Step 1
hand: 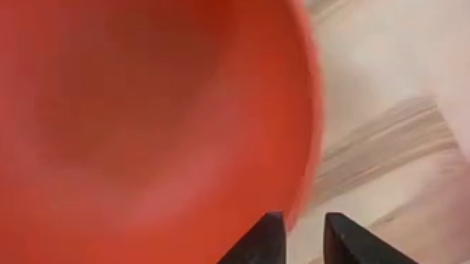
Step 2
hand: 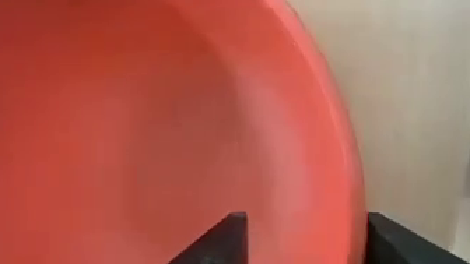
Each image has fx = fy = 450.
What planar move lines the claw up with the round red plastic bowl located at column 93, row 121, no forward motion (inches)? left 3.0, then up 0.3
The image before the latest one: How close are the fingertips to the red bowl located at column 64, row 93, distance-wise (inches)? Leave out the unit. 5.3
